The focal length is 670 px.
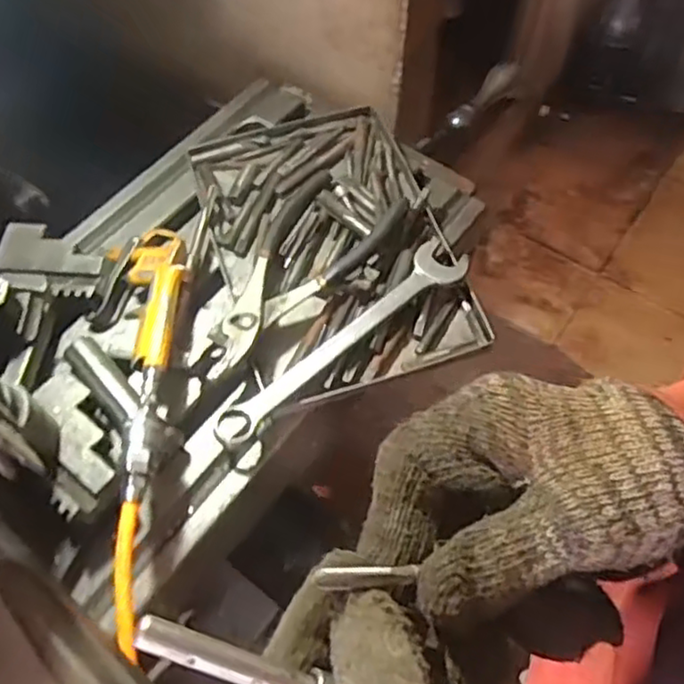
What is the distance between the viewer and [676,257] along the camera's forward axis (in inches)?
63.31

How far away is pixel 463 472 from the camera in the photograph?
0.860ft

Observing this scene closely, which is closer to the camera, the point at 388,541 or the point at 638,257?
the point at 388,541

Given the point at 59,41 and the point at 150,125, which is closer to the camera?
the point at 59,41

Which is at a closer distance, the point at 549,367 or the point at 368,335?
the point at 368,335

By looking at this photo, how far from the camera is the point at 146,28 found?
3.521ft

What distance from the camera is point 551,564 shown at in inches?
9.39

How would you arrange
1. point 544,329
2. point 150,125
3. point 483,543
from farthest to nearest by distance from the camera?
point 544,329, point 150,125, point 483,543

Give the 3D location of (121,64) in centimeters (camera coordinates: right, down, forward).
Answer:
(-36.9, -46.5, 112.6)

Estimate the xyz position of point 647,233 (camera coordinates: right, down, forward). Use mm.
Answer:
(738, -261, 1615)

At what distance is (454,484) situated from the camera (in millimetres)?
263

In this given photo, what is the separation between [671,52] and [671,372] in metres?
0.958

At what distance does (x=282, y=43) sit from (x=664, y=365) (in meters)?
0.983

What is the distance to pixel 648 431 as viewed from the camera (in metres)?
0.249

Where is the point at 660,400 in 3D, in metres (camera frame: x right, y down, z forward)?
(0.123, 0.023, 0.260)

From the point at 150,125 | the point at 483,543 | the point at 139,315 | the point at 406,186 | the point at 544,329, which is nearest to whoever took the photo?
the point at 483,543

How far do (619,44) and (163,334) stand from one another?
157.6cm

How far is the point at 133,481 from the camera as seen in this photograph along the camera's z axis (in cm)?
38.2

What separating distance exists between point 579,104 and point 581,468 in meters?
1.729

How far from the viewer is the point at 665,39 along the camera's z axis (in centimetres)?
177.6

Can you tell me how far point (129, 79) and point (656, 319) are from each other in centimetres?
116.1

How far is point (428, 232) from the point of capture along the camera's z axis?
52.0 centimetres

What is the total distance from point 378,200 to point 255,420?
0.202m
